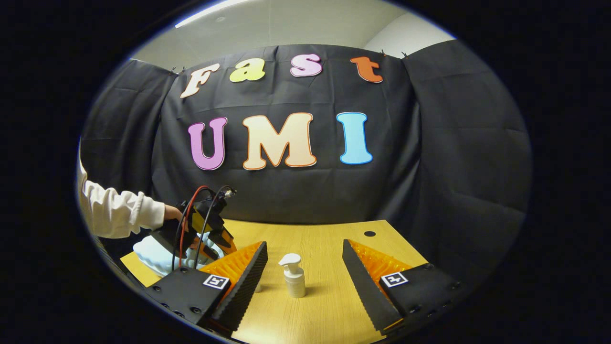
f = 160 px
How much distance separates the camera from point x=321, y=61 (cm)? Answer in JSON.
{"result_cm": 76.5}
What's the distance from my viewpoint to point x=208, y=168 (cm)? Answer in JSON.
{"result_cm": 71.3}
In terms of depth, which comes first from the camera: point x=345, y=280 or point x=230, y=99? Answer in JSON.
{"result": "point x=345, y=280"}
